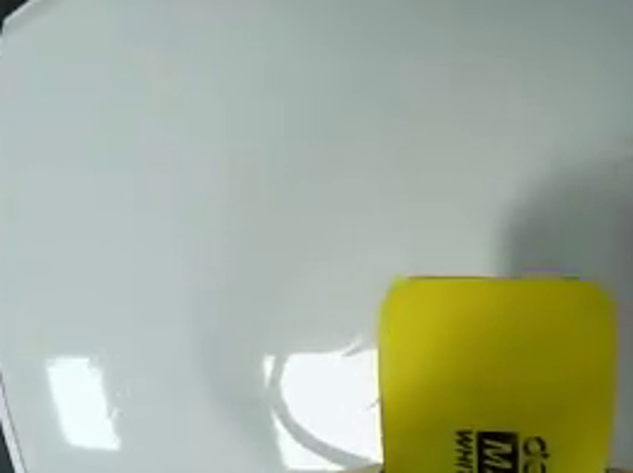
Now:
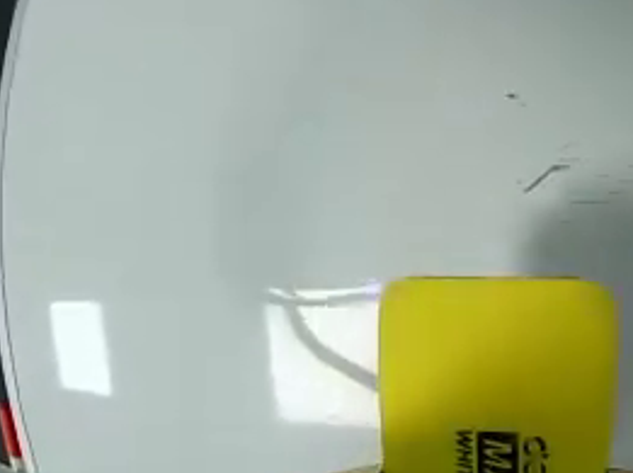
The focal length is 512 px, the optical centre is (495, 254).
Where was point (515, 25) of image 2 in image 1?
hidden
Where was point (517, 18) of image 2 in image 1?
hidden
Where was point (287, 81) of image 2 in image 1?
out of view
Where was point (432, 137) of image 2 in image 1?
out of view
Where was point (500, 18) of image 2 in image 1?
hidden
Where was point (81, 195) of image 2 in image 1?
out of view
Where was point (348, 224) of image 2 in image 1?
out of view
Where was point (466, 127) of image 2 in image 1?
out of view
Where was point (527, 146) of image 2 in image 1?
out of view
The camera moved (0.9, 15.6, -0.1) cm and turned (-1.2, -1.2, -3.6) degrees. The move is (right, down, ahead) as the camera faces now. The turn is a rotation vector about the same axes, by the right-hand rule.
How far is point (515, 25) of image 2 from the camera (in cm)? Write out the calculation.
Match in image 1: hidden, so can't triangulate
Estimated depth ≈ 17.2 cm
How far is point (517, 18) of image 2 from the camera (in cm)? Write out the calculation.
Match in image 1: hidden, so can't triangulate
Estimated depth ≈ 17.2 cm
